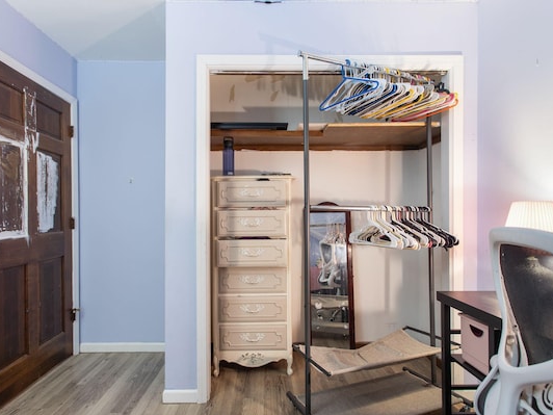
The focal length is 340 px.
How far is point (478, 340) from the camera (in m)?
1.341
